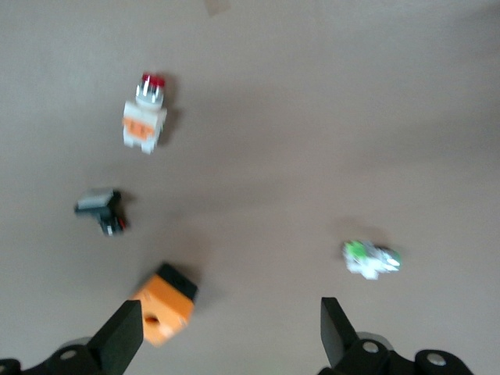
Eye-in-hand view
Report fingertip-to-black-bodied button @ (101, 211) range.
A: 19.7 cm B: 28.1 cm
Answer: B
